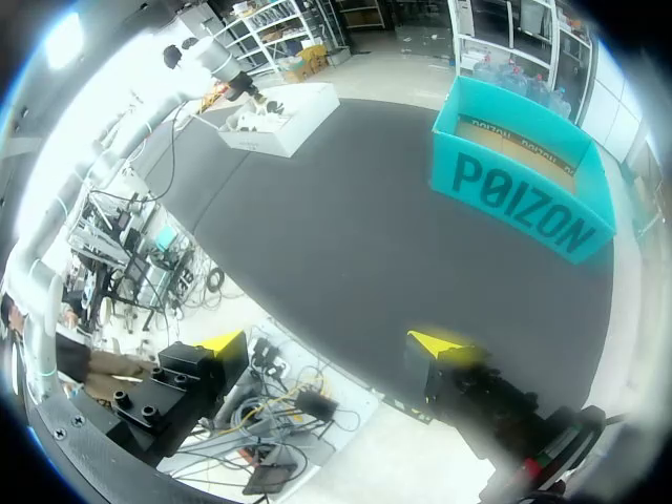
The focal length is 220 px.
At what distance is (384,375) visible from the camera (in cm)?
33.1

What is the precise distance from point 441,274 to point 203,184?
854mm

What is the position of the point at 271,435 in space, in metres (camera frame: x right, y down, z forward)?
(-0.276, 0.874, 0.783)

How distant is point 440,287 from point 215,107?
16.113 feet

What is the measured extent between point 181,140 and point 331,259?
1.524 meters

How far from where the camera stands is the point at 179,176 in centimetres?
88.8

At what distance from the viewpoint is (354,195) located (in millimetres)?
482

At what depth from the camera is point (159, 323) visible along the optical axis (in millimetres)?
1659

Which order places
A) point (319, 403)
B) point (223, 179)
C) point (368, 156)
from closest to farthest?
point (368, 156), point (223, 179), point (319, 403)

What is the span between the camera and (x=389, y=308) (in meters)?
0.372

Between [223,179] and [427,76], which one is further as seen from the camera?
[427,76]

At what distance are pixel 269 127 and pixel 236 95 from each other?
21.7 cm

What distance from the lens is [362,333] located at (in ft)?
1.217

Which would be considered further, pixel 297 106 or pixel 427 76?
pixel 427 76

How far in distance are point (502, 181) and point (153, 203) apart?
3694mm

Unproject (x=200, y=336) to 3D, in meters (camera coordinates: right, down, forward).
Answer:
(-0.991, 0.631, 1.421)

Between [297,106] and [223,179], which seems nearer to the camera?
[297,106]

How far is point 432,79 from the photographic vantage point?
1772 mm

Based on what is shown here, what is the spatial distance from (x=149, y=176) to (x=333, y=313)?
5.540 feet

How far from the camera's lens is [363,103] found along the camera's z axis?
61.2 centimetres

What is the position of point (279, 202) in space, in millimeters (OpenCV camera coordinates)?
(-125, -135, 549)

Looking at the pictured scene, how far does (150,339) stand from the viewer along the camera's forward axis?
5.412ft

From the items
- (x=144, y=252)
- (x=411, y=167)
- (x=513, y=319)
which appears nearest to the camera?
(x=513, y=319)
